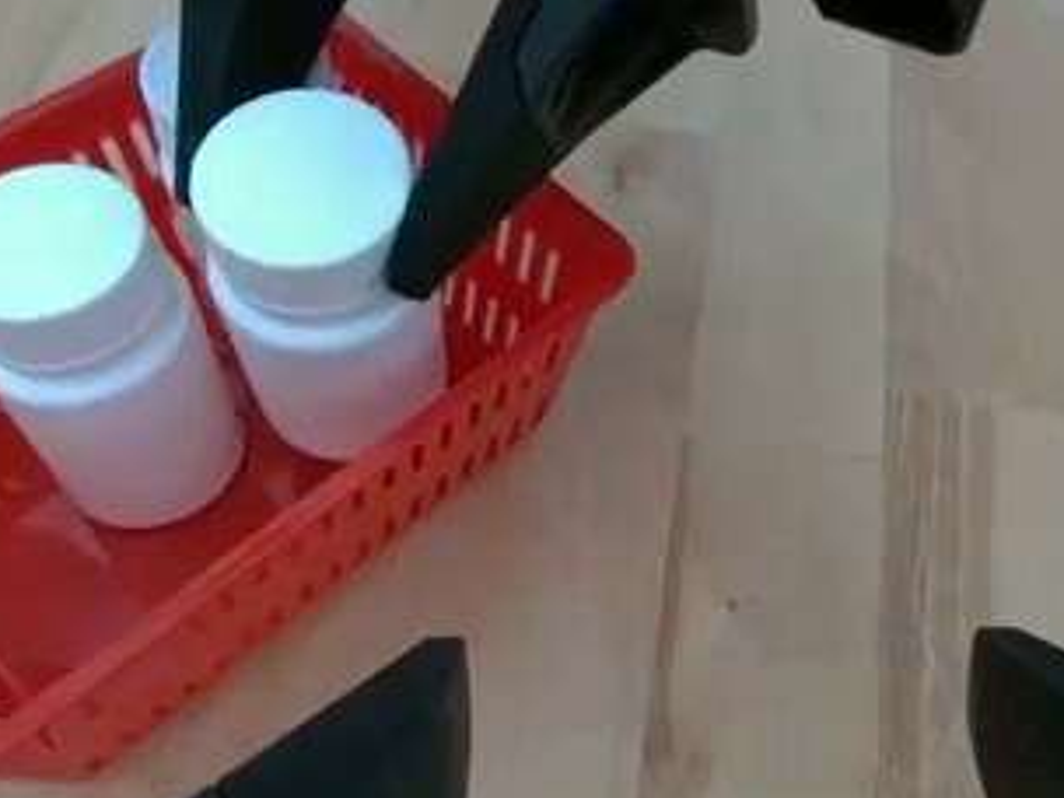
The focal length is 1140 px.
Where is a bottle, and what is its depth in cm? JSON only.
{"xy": [64, 288], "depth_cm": 18.6}
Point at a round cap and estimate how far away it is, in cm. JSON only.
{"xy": [306, 159], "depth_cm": 18.5}
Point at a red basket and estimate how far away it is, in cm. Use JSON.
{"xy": [5, 631], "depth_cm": 22.9}
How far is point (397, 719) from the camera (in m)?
0.086
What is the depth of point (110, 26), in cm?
32.2
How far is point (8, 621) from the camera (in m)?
0.229
